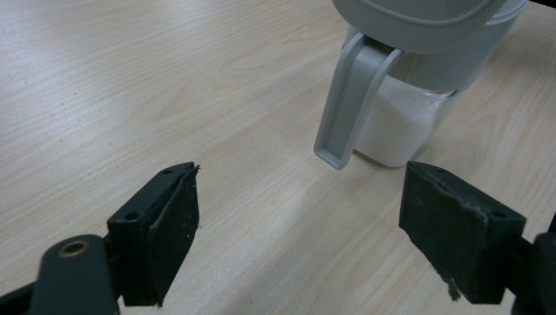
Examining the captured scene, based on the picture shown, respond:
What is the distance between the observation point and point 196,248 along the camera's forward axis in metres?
0.16

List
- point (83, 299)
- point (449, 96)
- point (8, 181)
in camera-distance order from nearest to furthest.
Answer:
1. point (83, 299)
2. point (449, 96)
3. point (8, 181)

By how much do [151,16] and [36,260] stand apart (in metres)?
0.28

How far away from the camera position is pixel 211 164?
19.3 centimetres

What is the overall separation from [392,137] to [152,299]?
0.16 metres

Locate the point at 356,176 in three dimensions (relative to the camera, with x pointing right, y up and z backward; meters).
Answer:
(0.053, -0.013, -0.193)

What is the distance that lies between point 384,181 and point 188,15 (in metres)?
0.29

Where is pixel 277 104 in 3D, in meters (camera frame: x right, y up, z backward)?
(-0.001, 0.044, -0.236)

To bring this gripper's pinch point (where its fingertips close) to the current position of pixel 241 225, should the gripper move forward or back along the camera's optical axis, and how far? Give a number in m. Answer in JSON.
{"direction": "forward", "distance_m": 0.053}

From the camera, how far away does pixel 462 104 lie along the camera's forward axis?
24.9 centimetres

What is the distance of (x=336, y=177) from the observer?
19.1 centimetres

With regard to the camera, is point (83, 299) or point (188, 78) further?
point (188, 78)

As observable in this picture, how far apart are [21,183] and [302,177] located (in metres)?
0.17

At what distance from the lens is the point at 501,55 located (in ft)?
1.01

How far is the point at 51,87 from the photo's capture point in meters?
0.23

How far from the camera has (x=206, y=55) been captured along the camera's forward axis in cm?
27.5

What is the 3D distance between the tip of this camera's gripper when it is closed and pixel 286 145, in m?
0.10

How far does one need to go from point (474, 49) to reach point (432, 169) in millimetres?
78

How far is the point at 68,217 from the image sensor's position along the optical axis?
0.532 feet

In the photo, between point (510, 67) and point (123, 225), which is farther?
point (510, 67)

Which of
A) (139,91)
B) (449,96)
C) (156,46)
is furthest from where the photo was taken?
(156,46)

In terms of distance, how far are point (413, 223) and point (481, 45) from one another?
95 millimetres

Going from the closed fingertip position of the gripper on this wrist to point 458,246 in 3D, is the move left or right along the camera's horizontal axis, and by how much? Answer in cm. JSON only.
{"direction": "right", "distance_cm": 3.6}

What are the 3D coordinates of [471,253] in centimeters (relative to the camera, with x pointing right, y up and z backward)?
(4.6, -2.3, -6.7)

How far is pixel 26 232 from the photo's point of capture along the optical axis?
6.11 inches

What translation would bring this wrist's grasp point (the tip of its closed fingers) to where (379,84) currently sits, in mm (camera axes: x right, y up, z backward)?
(36, 41, -15)

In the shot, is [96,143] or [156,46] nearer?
[96,143]
